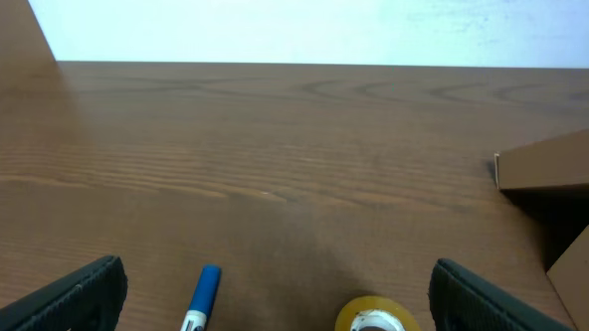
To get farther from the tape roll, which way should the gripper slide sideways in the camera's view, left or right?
left

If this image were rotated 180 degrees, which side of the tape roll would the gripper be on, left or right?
right

